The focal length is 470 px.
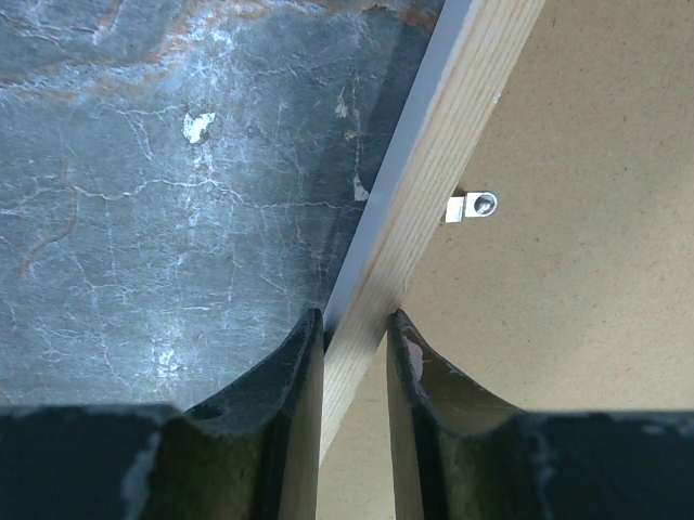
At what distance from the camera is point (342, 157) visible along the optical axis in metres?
0.130

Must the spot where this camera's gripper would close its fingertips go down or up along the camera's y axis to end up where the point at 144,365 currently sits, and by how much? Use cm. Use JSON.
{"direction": "down", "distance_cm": 1.9}

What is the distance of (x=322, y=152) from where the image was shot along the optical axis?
12.9 centimetres

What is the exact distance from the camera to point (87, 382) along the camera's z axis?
0.562 ft

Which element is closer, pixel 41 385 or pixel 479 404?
pixel 479 404

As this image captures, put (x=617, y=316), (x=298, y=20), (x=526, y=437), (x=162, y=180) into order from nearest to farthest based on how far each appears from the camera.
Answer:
(x=526, y=437), (x=298, y=20), (x=162, y=180), (x=617, y=316)

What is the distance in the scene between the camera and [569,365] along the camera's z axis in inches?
6.58

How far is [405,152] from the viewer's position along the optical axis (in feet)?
0.381

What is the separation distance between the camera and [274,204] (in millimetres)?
137

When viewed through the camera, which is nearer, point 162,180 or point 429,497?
point 429,497

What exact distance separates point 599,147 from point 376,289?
72 mm

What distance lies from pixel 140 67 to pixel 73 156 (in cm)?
3.2

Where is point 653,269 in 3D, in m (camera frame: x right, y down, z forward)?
(0.098, 0.003, 0.146)

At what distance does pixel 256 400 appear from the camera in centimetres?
8.0

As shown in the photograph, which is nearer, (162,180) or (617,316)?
(162,180)

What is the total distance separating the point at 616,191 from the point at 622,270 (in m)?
0.029

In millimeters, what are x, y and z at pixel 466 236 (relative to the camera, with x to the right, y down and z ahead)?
(36, -7, 138)

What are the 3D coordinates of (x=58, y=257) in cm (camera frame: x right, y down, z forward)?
(-8.7, -0.1, 14.2)

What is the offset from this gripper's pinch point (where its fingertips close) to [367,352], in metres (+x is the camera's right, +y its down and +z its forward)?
(0.003, 0.009, -0.005)

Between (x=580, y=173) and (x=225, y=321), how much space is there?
119 millimetres

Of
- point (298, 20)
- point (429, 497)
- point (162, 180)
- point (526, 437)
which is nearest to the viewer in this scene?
point (526, 437)

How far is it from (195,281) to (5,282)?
0.187 ft

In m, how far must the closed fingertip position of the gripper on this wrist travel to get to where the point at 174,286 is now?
0.059

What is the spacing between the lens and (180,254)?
14.4 cm

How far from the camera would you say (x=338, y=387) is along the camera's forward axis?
0.495 feet

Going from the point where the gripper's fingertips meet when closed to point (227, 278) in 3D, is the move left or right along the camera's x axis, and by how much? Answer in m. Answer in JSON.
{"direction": "left", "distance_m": 0.041}

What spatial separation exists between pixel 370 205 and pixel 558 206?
55 millimetres
